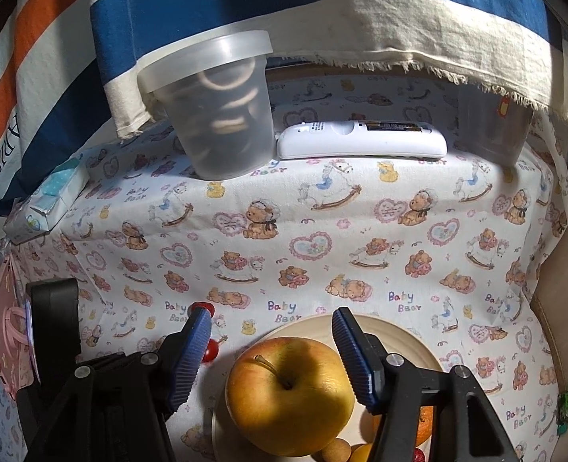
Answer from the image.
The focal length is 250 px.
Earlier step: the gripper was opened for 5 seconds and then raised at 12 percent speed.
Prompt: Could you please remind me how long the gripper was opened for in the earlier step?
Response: The gripper was opened for 5 seconds.

Prompt: What is the depth value of the plate located at <398, 337> (mm)? No need to be exact.
Response: about 185 mm

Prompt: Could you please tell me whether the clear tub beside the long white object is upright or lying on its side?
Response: The tub is standing upright.

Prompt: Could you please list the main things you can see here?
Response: Plastic tubs, a long white device, a plate of fruit, small red fruits, a small box, patterned fabric, a striped cloth and black gripper parts.

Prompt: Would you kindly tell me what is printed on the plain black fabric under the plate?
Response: The fabric is white, with teddy bears and hearts.

